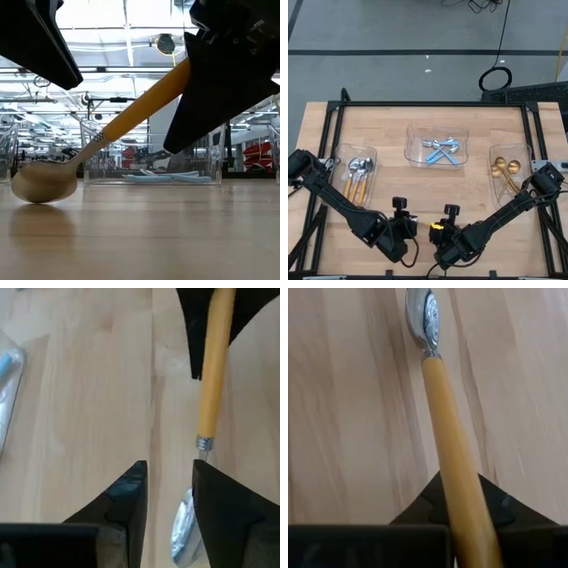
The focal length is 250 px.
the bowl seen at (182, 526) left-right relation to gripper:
Right
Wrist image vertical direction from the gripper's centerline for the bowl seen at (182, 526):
Down
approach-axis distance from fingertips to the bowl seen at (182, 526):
6 cm
